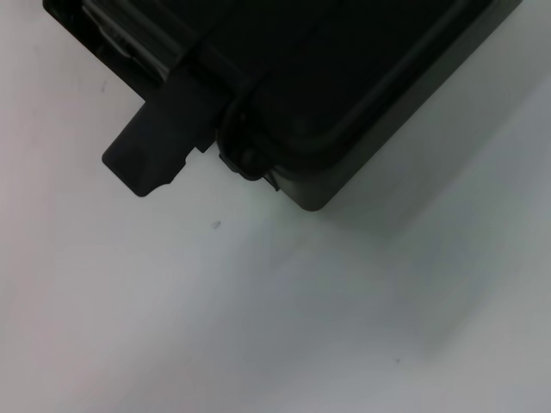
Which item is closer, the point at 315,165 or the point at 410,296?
the point at 315,165

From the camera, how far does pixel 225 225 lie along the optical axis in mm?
310

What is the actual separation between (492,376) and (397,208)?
0.099 m

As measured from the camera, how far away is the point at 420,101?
28.4 centimetres

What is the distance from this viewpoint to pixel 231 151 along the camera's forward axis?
216 mm

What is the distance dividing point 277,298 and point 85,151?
0.151m

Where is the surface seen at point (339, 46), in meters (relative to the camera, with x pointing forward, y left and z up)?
(0.198, -0.029, 0.057)

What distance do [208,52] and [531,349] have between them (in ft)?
0.719

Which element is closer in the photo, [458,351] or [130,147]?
[130,147]

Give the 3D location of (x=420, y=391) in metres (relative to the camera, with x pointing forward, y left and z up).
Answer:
(0.279, -0.082, -0.098)

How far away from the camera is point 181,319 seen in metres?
0.305

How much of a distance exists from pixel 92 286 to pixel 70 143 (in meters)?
0.092

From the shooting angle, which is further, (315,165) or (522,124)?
(522,124)

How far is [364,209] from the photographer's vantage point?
0.994 ft

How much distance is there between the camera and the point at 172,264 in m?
0.311

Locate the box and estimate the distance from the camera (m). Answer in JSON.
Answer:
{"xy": [345, 77], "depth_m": 0.197}

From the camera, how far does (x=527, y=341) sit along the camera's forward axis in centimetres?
27.8

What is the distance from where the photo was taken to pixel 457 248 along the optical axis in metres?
0.294
